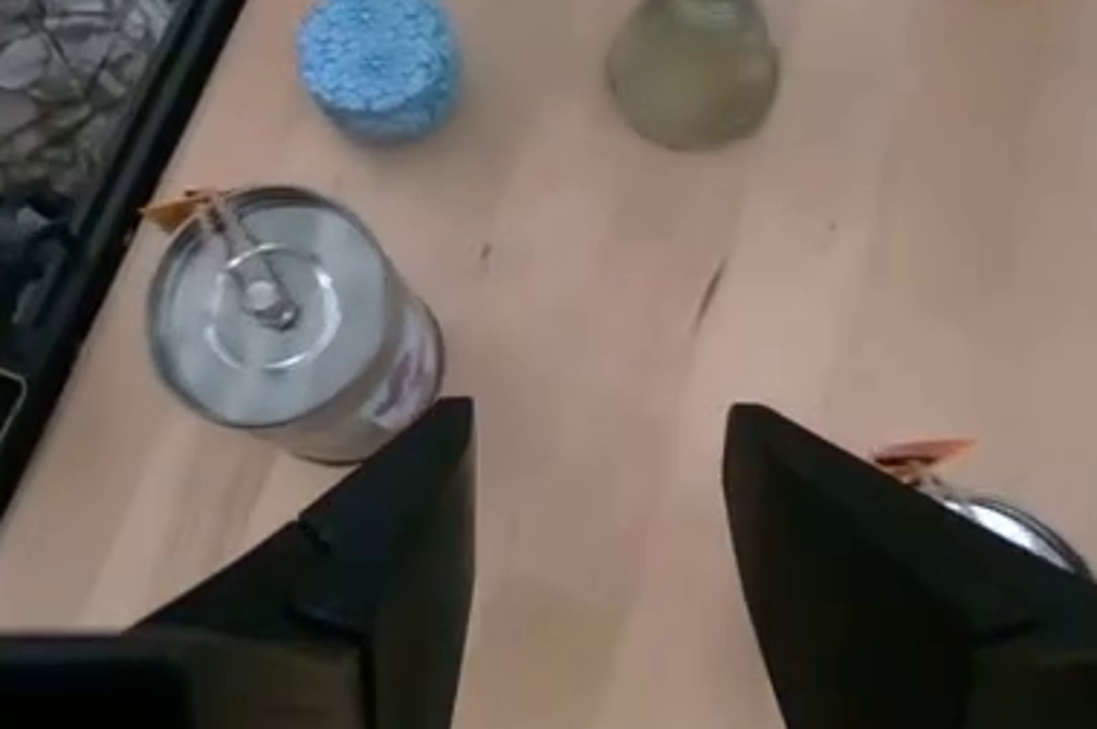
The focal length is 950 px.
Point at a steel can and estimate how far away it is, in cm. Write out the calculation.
Pixel: (290, 328)
Edges: (200, 411), (378, 250)
Size in the image = √((378 - 200)² + (411 - 250)²) = 240 px
Physical size ≈ 6.9 cm
Distance = focal length × physical size / size in the image = 950 × 6.9 / 240 = 27.3 cm
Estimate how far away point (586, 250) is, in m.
0.367
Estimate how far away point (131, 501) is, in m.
0.353
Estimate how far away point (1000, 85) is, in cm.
37.1
